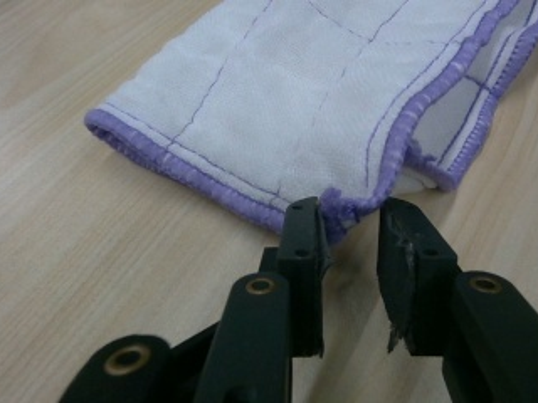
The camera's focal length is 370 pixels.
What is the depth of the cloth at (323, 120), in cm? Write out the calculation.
Actual size ≈ 14.6 cm
Opposite edges: (86, 120), (490, 120)
Size in pixels = 490 - 86 = 404 px
Distance = focal length · actual size / size in pixels = 370 · 14.6 / 404 = 13.4 cm
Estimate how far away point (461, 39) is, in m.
0.133
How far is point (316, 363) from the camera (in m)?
0.102
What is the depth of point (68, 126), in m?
0.149
